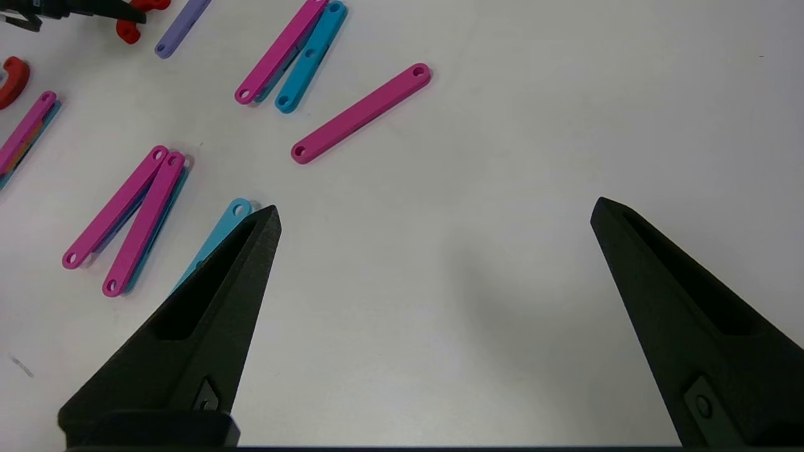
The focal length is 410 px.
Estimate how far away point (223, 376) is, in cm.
8.5
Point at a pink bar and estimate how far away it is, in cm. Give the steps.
Location: (409, 82)
Edge pixels: (293, 158), (429, 69)
Apparent size = √((429 - 293)² + (158 - 69)²) = 163 px
Actual size ≈ 12.8 cm
Depth = focal length · actual size / apparent size = 410 · 12.8 / 163 = 32.2 cm
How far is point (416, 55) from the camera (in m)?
0.34
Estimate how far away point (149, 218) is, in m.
0.33
